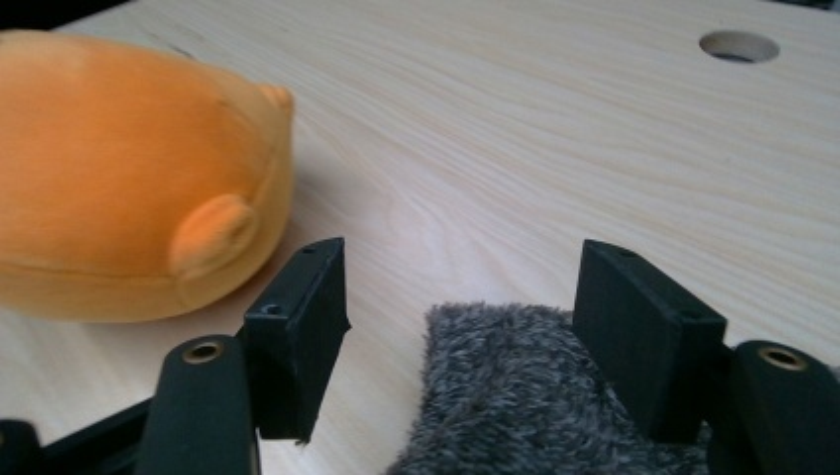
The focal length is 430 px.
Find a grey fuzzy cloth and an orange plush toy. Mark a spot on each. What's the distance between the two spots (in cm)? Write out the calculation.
Grey fuzzy cloth: at (524, 414), depth ≈ 13.0 cm
Orange plush toy: at (147, 141), depth ≈ 14.0 cm
Difference in the image plane ≈ 14.8 cm
Depth difference = 14.0 − 13.0 = 1.0 cm
Total distance = √(difference in the image plane² + depth difference²) = √(14.8² + 1.0²) = 14.8 cm
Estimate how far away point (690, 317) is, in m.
0.064
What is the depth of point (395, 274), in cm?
20.0
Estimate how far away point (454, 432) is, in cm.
12.8
